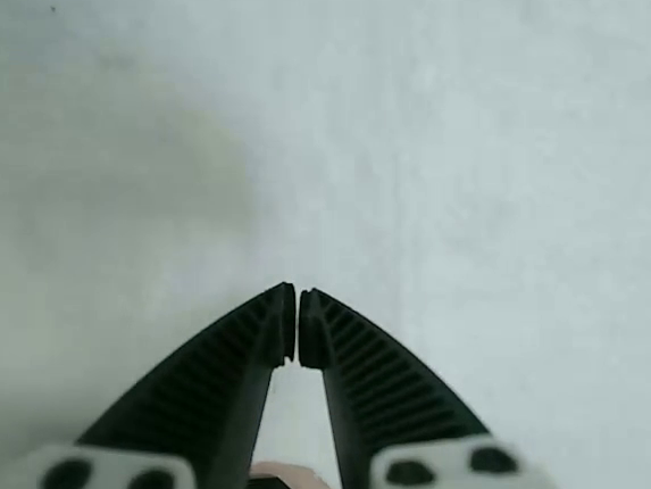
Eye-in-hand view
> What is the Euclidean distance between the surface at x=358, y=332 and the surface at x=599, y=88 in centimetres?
9.0
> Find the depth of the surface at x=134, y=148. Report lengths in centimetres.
14.1
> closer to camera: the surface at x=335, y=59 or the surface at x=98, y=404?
surface at x=335, y=59
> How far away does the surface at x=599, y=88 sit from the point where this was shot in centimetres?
13.5
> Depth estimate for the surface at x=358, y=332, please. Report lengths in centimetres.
11.3
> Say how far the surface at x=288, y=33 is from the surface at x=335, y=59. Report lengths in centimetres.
1.4
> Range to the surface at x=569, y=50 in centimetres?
13.1
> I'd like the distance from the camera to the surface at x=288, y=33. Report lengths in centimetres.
12.9
